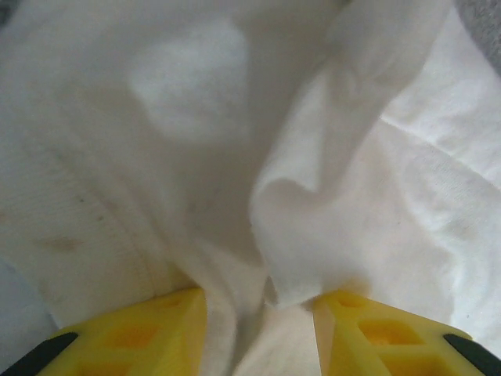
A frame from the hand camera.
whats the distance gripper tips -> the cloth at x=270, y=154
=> 4.5 centimeters.
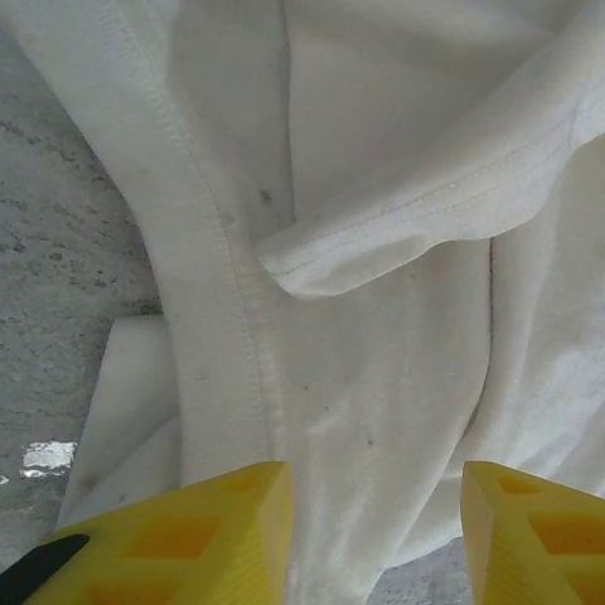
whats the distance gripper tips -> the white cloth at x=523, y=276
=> 9.6 centimeters.
